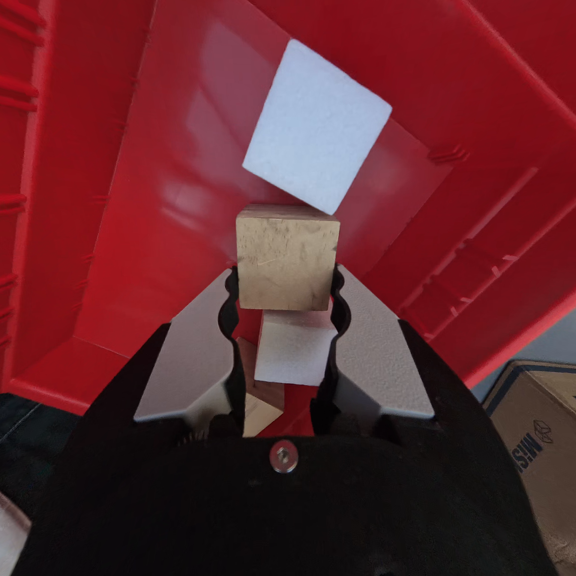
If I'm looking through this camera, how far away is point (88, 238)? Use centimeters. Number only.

16.4

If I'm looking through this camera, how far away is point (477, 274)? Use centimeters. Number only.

11.1

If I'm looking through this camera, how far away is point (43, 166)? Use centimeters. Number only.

11.3

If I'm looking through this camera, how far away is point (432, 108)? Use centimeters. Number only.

11.2

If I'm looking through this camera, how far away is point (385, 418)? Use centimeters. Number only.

6.2

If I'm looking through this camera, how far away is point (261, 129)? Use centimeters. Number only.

10.0

